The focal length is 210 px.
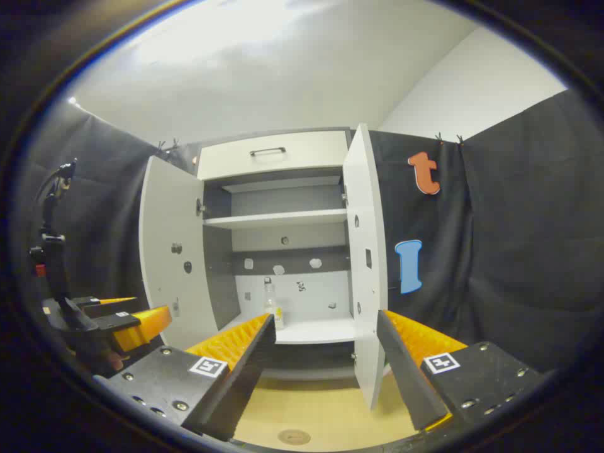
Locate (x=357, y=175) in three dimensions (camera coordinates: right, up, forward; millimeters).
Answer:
(118, 124, 407)

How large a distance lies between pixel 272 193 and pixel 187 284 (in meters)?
0.567

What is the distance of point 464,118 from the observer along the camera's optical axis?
2.856 feet

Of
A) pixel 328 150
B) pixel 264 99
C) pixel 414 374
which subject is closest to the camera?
pixel 414 374

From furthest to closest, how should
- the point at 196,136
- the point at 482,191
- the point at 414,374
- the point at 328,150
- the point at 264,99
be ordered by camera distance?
the point at 196,136, the point at 264,99, the point at 482,191, the point at 328,150, the point at 414,374

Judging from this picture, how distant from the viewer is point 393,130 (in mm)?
1983

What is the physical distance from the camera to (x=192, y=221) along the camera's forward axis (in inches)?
21.21

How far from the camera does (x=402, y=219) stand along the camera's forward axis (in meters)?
0.905

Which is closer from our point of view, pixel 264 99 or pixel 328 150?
pixel 328 150

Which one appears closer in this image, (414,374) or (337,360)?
(414,374)

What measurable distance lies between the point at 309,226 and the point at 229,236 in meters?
0.356

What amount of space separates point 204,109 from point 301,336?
236.3 centimetres

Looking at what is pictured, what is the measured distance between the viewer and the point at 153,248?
1.174ft

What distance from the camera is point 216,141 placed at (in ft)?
2.062

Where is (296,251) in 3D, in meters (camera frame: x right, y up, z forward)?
(-0.024, -0.121, 0.859)

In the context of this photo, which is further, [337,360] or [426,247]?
[426,247]

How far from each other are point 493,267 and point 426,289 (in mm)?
431

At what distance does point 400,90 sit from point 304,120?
122.8 cm

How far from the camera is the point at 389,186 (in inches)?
36.16

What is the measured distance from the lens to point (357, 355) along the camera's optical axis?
19.74 inches

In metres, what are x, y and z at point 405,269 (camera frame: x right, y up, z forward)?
(0.512, -0.244, 0.885)

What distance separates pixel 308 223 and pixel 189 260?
1.555 feet

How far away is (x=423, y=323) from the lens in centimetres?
86.0
